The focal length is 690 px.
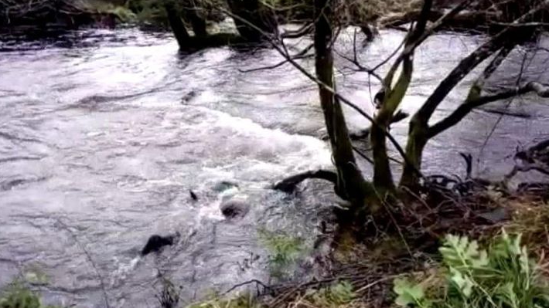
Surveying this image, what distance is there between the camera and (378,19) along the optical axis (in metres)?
6.01

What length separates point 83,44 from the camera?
12093mm

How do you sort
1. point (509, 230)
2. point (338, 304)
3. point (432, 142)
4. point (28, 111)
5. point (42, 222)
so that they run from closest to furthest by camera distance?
point (338, 304)
point (509, 230)
point (42, 222)
point (432, 142)
point (28, 111)

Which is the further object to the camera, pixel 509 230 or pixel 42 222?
pixel 42 222

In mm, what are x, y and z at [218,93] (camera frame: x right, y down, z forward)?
(-727, -784, 8952)

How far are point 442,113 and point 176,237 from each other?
12.1 feet

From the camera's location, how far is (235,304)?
3062mm

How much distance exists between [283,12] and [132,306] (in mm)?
4178

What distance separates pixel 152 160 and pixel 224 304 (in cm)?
392

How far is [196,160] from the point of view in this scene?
680cm

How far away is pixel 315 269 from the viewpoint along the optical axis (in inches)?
174

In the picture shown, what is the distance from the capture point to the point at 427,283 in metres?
3.07

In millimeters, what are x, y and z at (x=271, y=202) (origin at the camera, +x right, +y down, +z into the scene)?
(-28, 407, 5745)

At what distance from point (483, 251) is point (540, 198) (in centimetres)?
177

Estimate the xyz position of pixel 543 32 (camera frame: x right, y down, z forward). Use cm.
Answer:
(198, -89, 496)

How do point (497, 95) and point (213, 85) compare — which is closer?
point (497, 95)

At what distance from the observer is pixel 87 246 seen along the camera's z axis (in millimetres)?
5168

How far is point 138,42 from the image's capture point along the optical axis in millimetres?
12301

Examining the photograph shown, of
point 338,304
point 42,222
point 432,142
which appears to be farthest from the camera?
point 432,142

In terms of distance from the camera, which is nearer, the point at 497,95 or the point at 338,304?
the point at 338,304

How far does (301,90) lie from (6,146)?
3.62 m

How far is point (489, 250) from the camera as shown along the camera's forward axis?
321 centimetres

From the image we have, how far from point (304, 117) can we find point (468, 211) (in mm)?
3851
